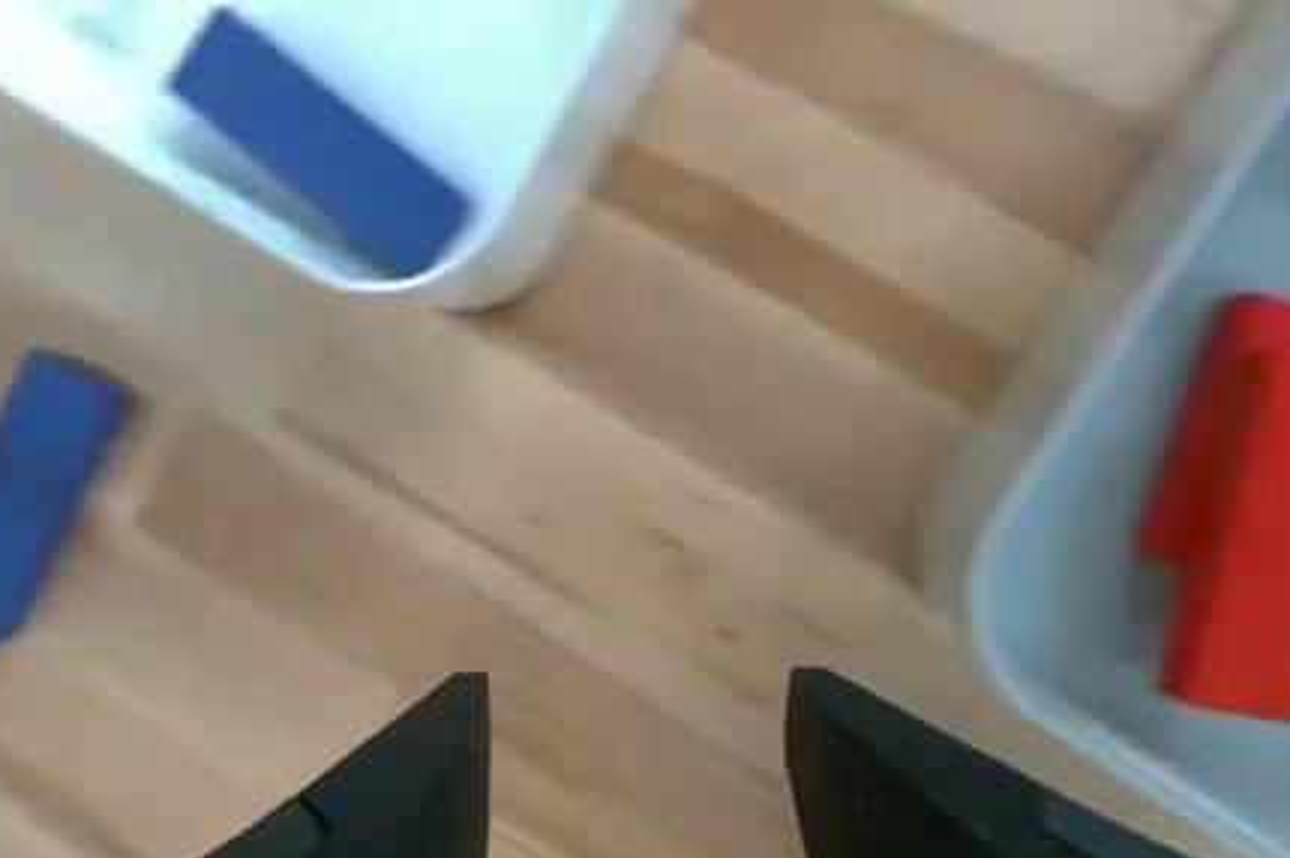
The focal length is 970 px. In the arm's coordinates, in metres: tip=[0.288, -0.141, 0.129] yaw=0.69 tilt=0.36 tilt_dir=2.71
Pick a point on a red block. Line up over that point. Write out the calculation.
Red block: pixel (1261, 496)
Spot straight below the gripper: (687, 595)
Error right in the picture: about 0.118 m
Error up in the picture: about 0.025 m
Picture right, in the arm's axes = (cos(yaw), sin(yaw)) = (cos(0.69), sin(0.69)) = (0.771, 0.637)
Picture up, in the arm's axes = (-sin(yaw), cos(yaw)) = (-0.637, 0.771)
Move = error right * picture right + error up * picture up = 0.118 * (0.771, 0.637) + 0.025 * (-0.637, 0.771) = (0.075, 0.094) m
Target = tip + move = (0.288, -0.141) + (0.075, 0.094) = (0.363, -0.047) m
Distance to move = sqrt(0.075^2 + 0.094^2) = 0.120 m
Already lined up (within 0.02 m)? 0.120 >= 0.02, so no
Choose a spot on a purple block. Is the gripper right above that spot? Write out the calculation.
Purple block: pixel (316, 136)
Spot straight below the gripper: (687, 595)
Error right in the picture: about -0.087 m
Error up in the picture: about 0.110 m
Picture right, in the arm's axes = (cos(yaw), sin(yaw)) = (cos(0.69), sin(0.69)) = (0.771, 0.637)
Picture up, in the arm's axes = (-sin(yaw), cos(yaw)) = (-0.637, 0.771)
Move = error right * picture right + error up * picture up = -0.087 * (0.771, 0.637) + 0.110 * (-0.637, 0.771) = (-0.137, 0.029) m
Target = tip + move = (0.288, -0.141) + (-0.137, 0.029) = (0.151, -0.112) m
Distance to move = sqrt((-0.137)^2 + 0.029^2) = 0.140 m
Lined up (within 0.02 m)? 0.140 >= 0.02, so no
